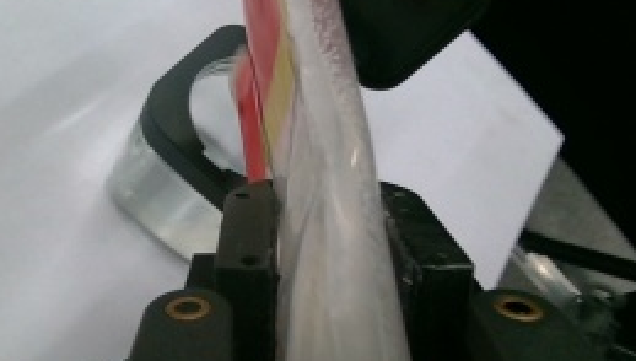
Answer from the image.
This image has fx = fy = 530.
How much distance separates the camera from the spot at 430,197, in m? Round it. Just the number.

0.37

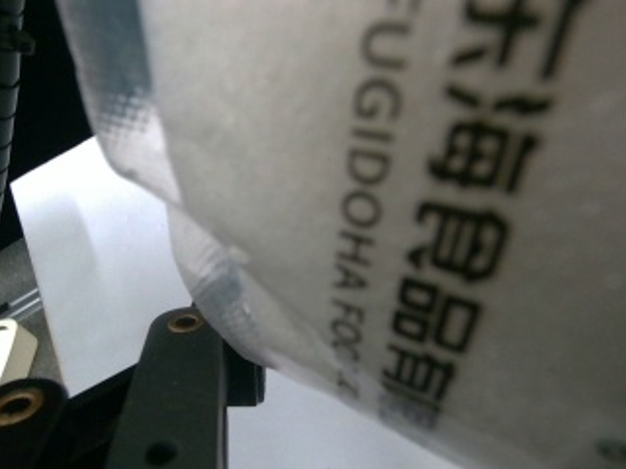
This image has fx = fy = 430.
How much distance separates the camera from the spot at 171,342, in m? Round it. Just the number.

0.08

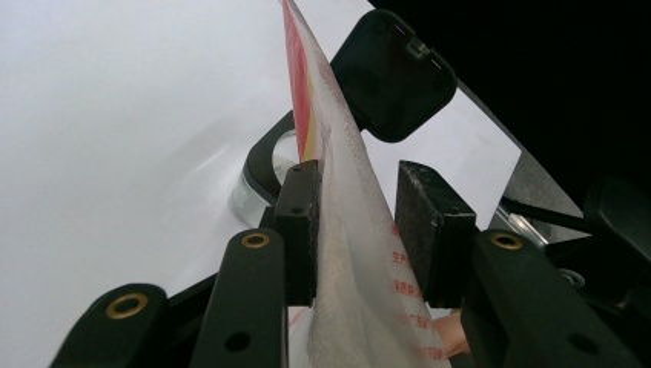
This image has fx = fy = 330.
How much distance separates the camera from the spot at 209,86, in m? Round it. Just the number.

0.30

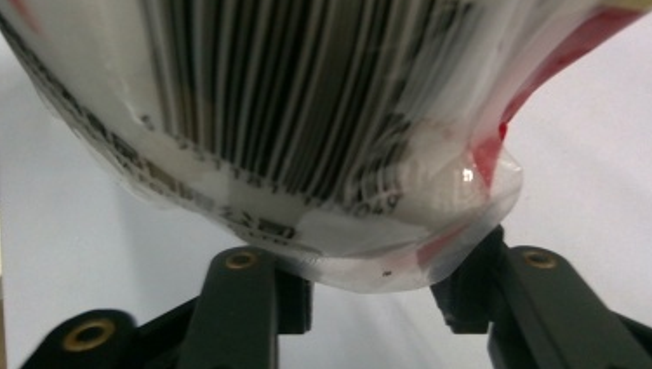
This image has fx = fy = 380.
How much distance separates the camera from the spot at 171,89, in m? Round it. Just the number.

0.04

